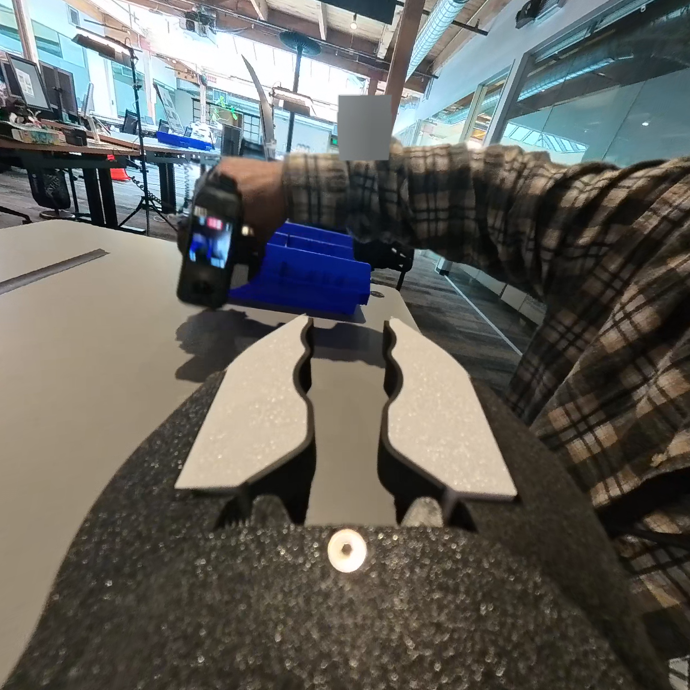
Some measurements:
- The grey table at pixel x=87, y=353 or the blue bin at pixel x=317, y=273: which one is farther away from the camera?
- The blue bin
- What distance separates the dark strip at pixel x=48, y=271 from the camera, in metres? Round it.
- ~0.5 m
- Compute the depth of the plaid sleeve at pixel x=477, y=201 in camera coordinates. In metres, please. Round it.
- ~0.4 m
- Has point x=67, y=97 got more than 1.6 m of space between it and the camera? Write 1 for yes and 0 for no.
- 1
